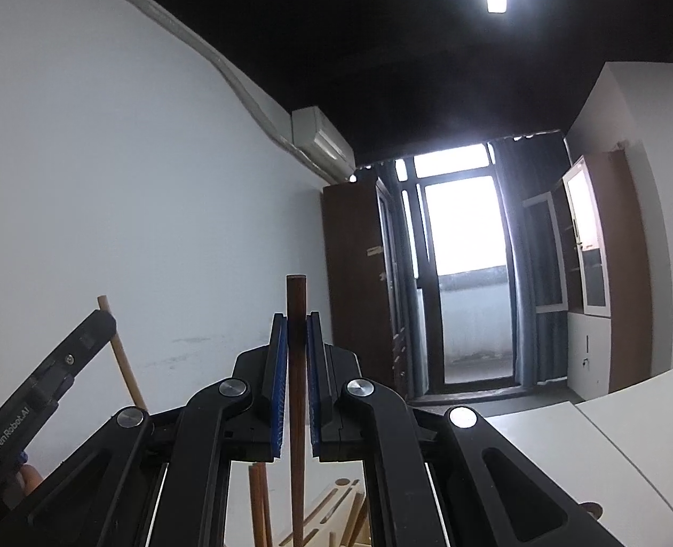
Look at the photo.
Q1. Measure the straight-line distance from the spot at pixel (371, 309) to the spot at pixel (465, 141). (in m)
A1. 2.02

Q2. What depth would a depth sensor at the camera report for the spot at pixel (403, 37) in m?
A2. 1.86

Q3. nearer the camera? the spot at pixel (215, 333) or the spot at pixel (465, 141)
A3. spot at pixel (215, 333)

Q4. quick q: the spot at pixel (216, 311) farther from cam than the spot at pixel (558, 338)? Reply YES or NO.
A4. NO

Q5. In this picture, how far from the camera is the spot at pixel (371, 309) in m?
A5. 2.31

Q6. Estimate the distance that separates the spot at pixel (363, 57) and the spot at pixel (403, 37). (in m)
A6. 0.35

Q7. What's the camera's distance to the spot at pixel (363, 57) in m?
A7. 2.04

